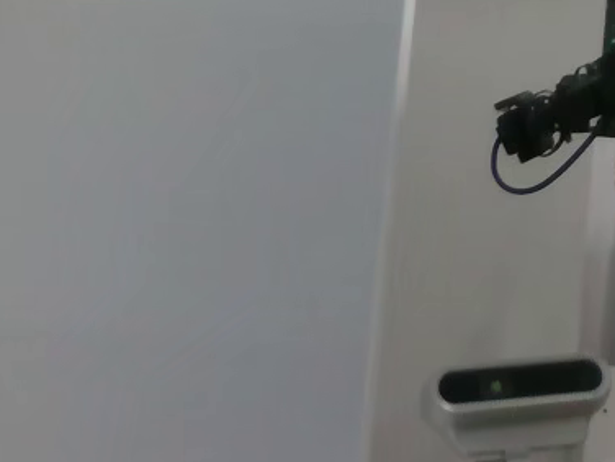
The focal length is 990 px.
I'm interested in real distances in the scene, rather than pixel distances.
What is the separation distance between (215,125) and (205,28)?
0.282ft

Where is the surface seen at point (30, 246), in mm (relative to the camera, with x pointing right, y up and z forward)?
(-233, -13, 853)

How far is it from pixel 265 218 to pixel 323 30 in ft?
0.564

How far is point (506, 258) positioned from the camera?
1.683m

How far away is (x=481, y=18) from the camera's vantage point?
175.8 centimetres

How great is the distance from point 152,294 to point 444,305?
2.967 ft

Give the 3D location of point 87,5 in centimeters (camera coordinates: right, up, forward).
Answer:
(-18.9, 19.4, 88.3)

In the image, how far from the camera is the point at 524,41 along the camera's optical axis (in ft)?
5.736

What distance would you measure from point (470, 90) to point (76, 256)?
1.042m

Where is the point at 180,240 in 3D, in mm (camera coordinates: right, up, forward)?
(-107, -8, 845)

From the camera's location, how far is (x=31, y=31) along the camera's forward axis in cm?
88.2

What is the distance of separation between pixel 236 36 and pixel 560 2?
3.441 ft

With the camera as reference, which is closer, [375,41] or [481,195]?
[375,41]

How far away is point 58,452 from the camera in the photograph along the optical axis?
82.2cm

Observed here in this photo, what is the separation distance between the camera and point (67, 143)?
86.5 cm

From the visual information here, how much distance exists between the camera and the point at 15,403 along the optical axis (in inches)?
32.73

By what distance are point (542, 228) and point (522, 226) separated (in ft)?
0.112

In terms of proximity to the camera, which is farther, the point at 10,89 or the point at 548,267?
the point at 548,267

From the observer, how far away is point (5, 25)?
0.884 m

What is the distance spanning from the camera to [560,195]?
5.585 feet

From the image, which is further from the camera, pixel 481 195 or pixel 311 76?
pixel 481 195
